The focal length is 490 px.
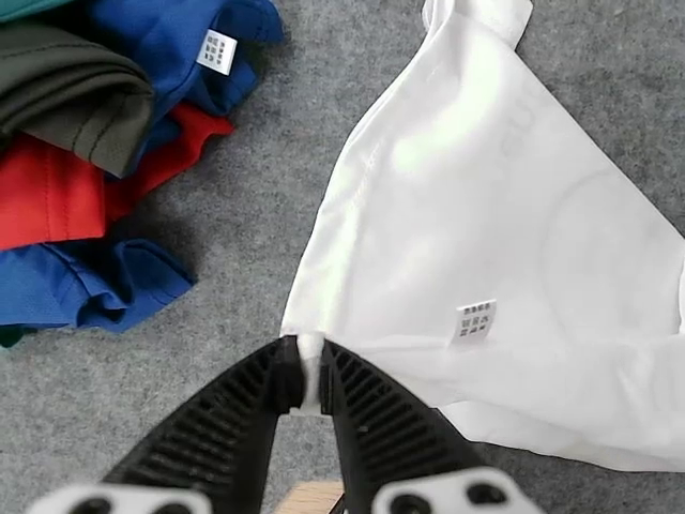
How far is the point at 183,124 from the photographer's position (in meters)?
0.22

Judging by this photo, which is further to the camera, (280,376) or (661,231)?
(661,231)

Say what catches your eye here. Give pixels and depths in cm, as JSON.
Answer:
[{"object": "small white tag", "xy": [476, 322], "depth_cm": 21.5}, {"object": "white shirt", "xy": [503, 246], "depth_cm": 21.8}, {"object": "red shirt", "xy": [54, 197], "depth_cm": 18.5}, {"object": "blue shirt", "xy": [162, 44], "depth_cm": 19.3}, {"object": "dark green shirt", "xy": [64, 90], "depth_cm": 16.1}]

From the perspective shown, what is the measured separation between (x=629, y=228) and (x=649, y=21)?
9.5 cm

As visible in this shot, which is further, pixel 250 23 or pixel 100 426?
pixel 100 426

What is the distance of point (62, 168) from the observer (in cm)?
18.8

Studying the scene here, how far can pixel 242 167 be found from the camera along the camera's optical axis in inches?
9.57

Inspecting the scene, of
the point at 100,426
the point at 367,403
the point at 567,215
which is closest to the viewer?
the point at 367,403

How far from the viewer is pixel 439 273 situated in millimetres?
212

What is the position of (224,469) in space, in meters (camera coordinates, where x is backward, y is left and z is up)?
(-0.082, 0.018, -0.036)

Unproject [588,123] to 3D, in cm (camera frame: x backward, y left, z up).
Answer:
(-22.7, -11.9, 6.0)

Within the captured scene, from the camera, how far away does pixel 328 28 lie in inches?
9.16

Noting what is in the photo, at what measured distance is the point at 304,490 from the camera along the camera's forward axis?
10.13 inches

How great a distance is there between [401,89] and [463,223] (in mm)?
64

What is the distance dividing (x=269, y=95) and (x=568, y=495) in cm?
25.1

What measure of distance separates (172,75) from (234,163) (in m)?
0.06

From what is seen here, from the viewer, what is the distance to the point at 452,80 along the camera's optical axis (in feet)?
0.70

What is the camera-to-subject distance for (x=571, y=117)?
0.728 feet
